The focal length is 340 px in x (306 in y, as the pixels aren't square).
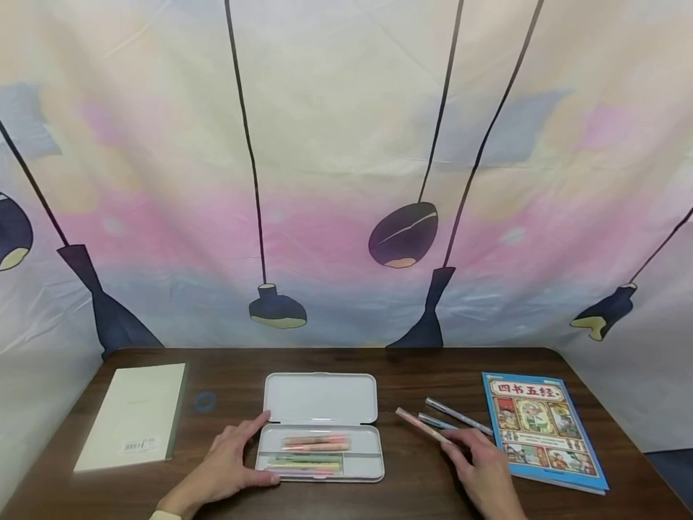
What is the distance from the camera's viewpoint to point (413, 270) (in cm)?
56.5

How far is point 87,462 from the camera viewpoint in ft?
1.667

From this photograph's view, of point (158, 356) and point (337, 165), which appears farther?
point (158, 356)

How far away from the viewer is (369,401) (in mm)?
609

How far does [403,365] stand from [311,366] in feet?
0.645

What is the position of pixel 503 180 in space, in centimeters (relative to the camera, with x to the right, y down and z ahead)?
(21.3, -12.1, 48.5)

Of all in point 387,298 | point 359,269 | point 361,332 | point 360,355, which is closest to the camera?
point 359,269

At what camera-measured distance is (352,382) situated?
618 millimetres

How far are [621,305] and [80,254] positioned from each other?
934 millimetres

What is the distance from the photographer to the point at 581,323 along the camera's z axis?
2.262 ft

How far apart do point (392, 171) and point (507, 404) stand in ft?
1.740

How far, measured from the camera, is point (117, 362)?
2.206 feet

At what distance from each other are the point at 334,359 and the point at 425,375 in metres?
0.190

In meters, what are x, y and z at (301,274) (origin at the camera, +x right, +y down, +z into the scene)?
(-0.075, 0.027, 0.564)

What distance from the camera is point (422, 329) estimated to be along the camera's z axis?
2.280 ft

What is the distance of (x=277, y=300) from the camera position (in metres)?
0.612

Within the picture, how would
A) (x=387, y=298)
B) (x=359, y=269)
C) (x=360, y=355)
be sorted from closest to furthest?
(x=359, y=269), (x=387, y=298), (x=360, y=355)

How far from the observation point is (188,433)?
0.564 metres

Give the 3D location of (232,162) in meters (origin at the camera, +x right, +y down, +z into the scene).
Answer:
(-0.148, -0.140, 0.428)

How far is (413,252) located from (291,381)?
333mm

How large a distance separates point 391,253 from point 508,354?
446 mm

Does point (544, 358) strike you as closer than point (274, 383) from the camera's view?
No

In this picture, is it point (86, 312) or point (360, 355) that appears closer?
point (86, 312)
